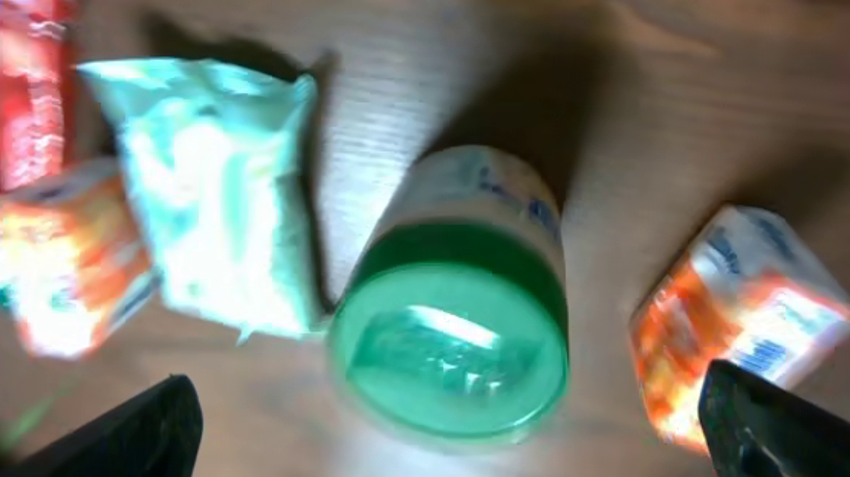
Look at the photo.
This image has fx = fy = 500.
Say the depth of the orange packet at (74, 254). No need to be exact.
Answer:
19 cm
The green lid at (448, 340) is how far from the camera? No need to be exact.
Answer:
14 cm
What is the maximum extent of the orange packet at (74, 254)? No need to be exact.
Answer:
7 cm
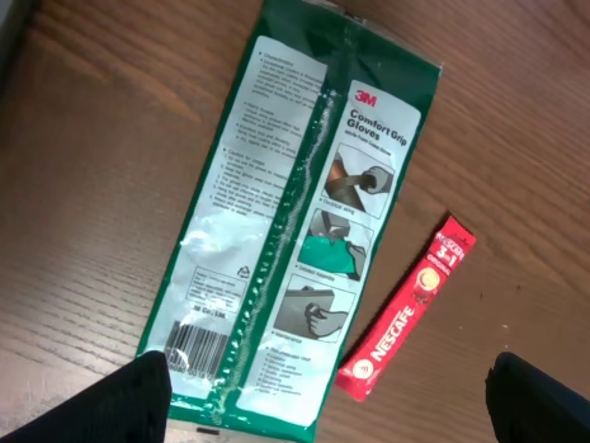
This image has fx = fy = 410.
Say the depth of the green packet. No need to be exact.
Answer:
28 cm
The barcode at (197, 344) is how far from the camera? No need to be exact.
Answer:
27 cm
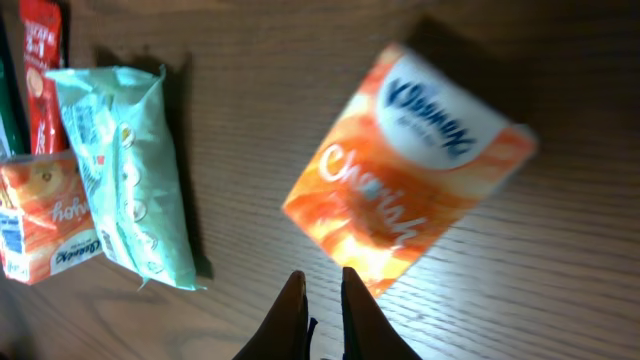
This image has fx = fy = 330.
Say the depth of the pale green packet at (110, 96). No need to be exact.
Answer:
16 cm
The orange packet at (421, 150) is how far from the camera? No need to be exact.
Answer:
10 cm
